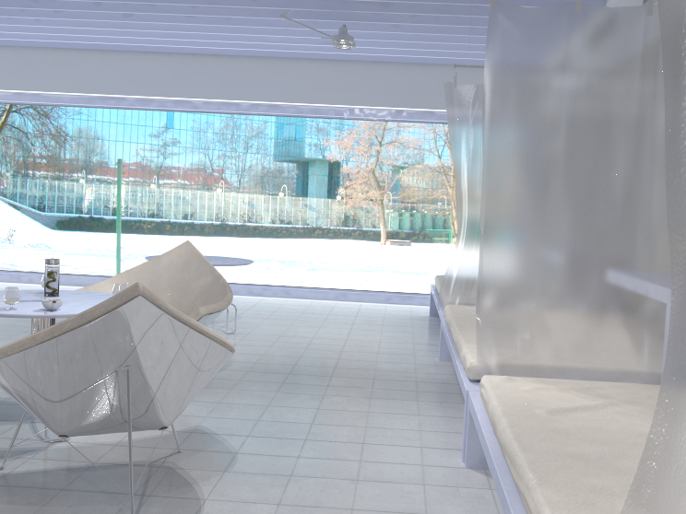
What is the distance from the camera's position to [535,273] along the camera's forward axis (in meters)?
3.26

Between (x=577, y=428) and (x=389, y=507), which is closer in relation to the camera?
(x=577, y=428)

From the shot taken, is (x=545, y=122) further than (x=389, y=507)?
Yes

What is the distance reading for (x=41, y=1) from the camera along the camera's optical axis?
659 cm

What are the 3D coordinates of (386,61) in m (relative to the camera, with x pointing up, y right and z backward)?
(1.96, 0.44, -8.15)

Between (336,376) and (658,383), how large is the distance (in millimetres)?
2102

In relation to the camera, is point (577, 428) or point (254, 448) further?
point (254, 448)

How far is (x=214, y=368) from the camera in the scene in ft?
9.50

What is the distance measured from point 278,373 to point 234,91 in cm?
425

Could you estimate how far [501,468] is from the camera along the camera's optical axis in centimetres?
233

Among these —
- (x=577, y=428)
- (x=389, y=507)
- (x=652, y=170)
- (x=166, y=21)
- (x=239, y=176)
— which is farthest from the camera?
(x=239, y=176)

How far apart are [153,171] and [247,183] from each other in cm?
119

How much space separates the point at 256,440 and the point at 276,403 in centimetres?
64

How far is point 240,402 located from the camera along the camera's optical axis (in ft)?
13.6

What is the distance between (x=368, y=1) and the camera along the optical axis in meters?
6.06

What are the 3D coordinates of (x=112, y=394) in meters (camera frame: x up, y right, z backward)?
(-0.45, -0.75, -2.68)

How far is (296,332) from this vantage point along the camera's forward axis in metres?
6.40

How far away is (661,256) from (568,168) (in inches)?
20.2

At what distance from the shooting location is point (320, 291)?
28.0 feet

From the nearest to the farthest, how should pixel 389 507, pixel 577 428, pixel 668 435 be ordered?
1. pixel 668 435
2. pixel 577 428
3. pixel 389 507

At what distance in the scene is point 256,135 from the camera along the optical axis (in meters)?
10.1

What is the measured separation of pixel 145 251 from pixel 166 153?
1.26m

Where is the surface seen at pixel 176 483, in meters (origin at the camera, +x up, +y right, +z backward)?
(-0.81, -0.60, -2.95)
